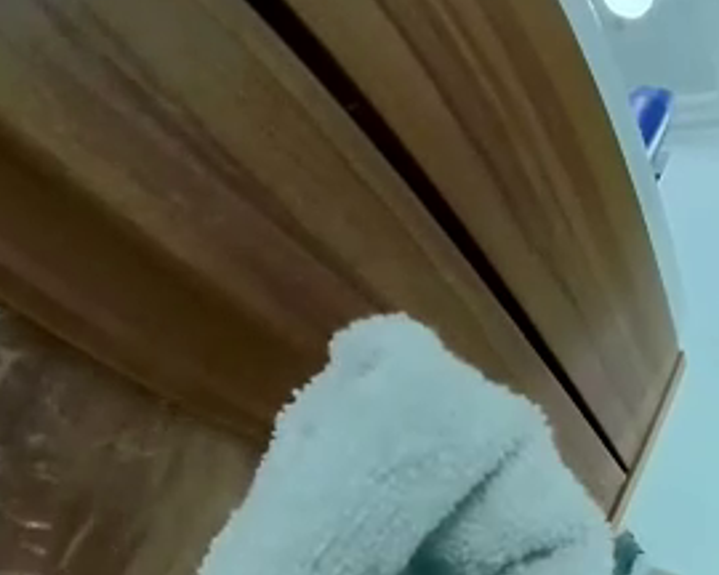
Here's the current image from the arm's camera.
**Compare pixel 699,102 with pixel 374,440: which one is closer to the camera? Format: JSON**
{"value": "pixel 374,440"}

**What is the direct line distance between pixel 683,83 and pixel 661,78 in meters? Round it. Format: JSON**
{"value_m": 0.3}

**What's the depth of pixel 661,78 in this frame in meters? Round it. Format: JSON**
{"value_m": 4.0}

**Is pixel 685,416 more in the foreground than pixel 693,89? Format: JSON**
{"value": true}

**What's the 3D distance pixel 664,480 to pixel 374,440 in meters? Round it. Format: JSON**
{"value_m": 2.8}

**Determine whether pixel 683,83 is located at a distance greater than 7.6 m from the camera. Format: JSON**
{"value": false}

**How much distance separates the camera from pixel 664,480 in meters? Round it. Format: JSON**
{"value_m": 1.8}

